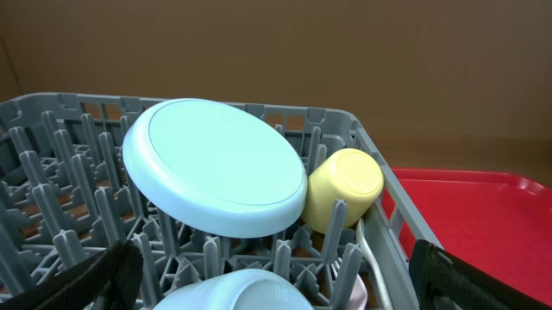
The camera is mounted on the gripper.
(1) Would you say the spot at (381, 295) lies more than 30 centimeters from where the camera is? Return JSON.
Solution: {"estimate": false}
